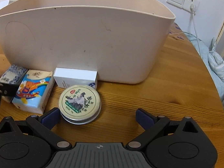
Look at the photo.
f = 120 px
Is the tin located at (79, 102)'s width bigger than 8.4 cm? No
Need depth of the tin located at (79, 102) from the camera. Around 14.3 cm
